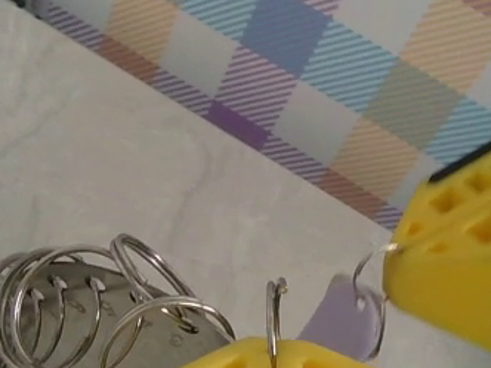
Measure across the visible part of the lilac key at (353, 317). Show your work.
Actual span ≈ 2.1 cm
Edge pixels: (318, 305), (382, 328)
Span in pixels = √((382 − 318)² + (328 − 305)²) = 68 px
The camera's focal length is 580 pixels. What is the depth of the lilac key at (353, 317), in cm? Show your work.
Distance from the camera = focal length × actual span ÷ span in pixels = 580 × 2.1 ÷ 68 = 17.9 cm
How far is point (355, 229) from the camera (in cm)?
66.2
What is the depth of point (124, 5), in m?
0.755
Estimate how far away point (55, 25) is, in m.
0.805
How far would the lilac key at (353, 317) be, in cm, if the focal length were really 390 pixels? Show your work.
Distance from the camera = focal length × actual span ÷ span in pixels = 390 × 2.1 ÷ 68 = 12.0 cm
